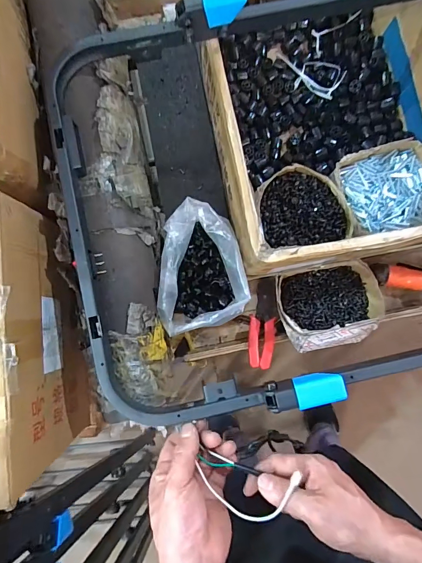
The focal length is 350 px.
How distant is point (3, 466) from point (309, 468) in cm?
32.4

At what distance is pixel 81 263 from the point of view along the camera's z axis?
0.418 meters

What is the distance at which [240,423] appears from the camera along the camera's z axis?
4.234 ft

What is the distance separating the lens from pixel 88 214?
17.69 inches

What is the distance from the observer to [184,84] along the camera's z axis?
0.680 m

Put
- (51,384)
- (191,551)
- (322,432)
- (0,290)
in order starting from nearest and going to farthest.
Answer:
1. (191,551)
2. (0,290)
3. (51,384)
4. (322,432)

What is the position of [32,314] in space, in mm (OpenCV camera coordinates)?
(-224, 41, 439)

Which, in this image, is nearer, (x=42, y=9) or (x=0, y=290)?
(x=0, y=290)

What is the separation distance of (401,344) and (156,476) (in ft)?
4.266

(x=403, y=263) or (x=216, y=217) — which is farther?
(x=403, y=263)

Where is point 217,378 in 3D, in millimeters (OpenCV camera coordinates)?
(23, 359, 1316)

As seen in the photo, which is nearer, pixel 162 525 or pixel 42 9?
pixel 162 525

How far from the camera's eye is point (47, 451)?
0.454m

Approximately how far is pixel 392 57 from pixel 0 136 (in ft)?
2.160

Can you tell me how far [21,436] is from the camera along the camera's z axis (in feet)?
1.284

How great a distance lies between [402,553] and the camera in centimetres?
34.3

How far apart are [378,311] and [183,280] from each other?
1.102ft

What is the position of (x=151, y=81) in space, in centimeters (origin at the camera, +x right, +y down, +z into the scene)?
(-11.6, -38.8, 66.8)

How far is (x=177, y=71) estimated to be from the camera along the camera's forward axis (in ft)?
2.222

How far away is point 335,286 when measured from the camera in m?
0.638

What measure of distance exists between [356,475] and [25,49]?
102.3cm

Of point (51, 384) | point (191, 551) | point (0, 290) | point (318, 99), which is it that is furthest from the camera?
point (318, 99)

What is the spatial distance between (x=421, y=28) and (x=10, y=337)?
746 mm
